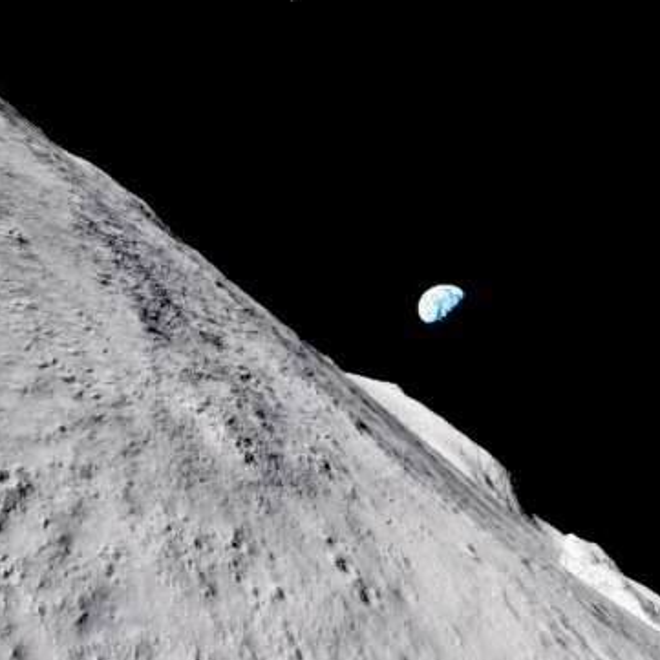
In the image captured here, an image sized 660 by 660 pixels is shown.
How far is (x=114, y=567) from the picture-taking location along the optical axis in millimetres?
10301

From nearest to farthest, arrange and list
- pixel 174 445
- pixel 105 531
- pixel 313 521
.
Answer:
1. pixel 105 531
2. pixel 174 445
3. pixel 313 521

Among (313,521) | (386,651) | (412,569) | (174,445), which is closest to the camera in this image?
(386,651)

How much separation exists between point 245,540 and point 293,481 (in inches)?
224

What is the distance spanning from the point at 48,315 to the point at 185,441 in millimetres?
6113

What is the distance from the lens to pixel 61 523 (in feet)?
34.2

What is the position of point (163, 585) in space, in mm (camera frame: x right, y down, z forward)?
(-3014, 4686, 10670)

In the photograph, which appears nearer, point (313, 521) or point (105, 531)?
point (105, 531)

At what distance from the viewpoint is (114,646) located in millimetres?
8783

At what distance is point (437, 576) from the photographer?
65.4ft

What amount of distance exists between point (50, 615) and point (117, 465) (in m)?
4.96

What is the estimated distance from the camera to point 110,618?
30.2 feet

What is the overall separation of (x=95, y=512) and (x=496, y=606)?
15.6 meters

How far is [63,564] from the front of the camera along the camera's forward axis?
9.60 metres

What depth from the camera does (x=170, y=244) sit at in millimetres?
72123

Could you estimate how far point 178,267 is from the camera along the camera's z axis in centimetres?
5227

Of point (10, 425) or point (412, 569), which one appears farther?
point (412, 569)

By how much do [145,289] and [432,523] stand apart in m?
19.0

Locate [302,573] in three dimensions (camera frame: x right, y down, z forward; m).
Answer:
(-0.65, 5.98, 14.25)

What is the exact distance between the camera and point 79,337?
18.6m

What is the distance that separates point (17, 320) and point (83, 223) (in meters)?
21.6

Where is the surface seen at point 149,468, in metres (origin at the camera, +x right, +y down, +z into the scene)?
(-4.32, 3.36, 14.11)

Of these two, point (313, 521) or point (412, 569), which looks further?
point (412, 569)
